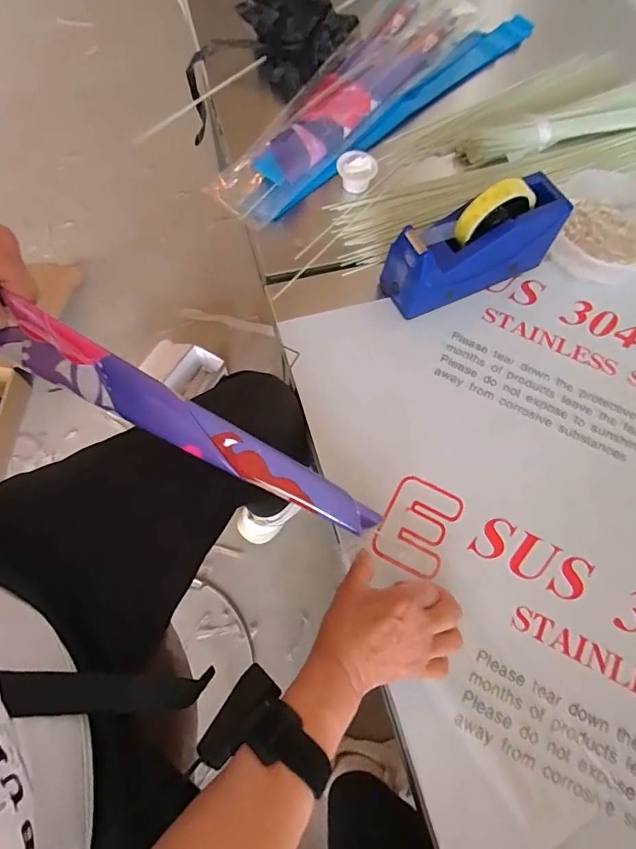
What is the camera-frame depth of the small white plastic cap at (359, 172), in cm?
62.0
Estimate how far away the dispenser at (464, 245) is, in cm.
52.5
